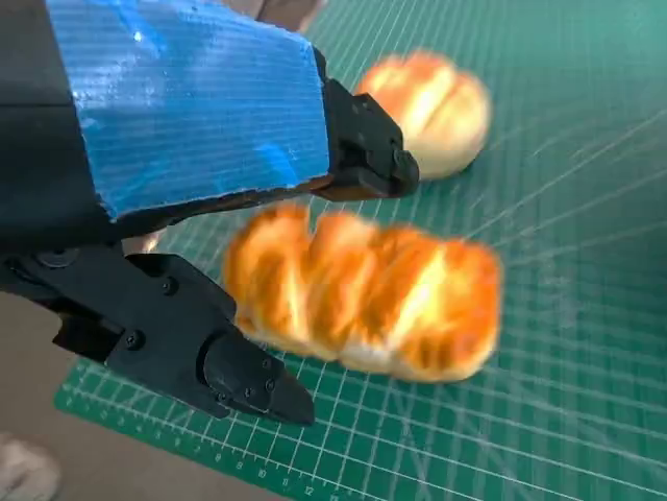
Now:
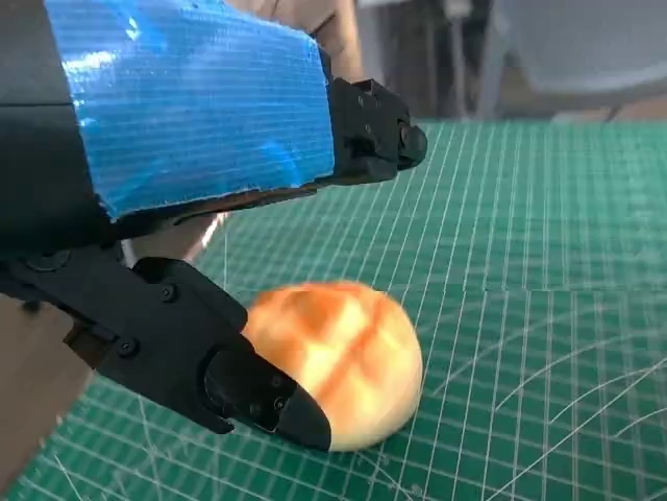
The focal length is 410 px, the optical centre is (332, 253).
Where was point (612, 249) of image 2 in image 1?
[609, 63]
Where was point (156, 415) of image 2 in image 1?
hidden
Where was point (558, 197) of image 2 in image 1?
[568, 33]
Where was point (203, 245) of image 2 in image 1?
hidden
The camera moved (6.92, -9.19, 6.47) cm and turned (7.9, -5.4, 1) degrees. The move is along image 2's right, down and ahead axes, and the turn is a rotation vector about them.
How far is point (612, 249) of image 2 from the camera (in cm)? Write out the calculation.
Same point in image 1: (609, 63)
Lens distortion: small
Without the rotation = (609, 63) rotated by (-7.9, 5.4, -1) degrees = (649, 112)
Disparity in y = 112 - 249 = -137 px
Pixels from centre = 112 - 253 = -141 px
Depth = (focal length * move down - pixels from centre * move ahead) / disparity = (410 * (-9.19) - (-141) * 6.47) / (-137) = (-3767.9 - (-912.27)) / (-137) = -2855.63 / (-137) = 20.8 cm
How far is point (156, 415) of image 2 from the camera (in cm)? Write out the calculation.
Same point in image 1: hidden, so can't triangulate
Depth by eye ~ 19.2 cm
